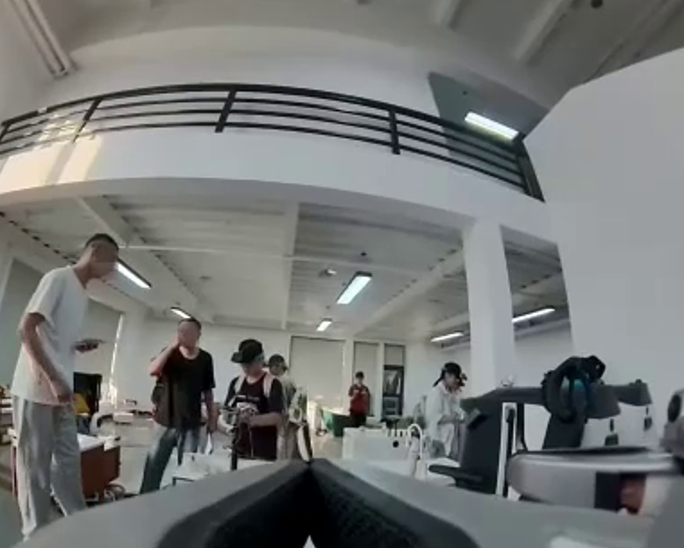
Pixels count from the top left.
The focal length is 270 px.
lens-to-spot at (x=307, y=263) distance (centimetres)	363
the spot at (x=307, y=92) distance to camera (centimetres)	247
farther object (the spot at (x=119, y=193) | the spot at (x=381, y=439))	spot at (x=381, y=439)
the spot at (x=112, y=293) distance from viewpoint (centimetres)	424
the spot at (x=365, y=146) range from camera (centimetres)	242
distance from the spot at (x=112, y=293) to the spot at (x=307, y=263) (centimetres)	406
the spot at (x=546, y=360) depth from viewpoint (centimetres)	427
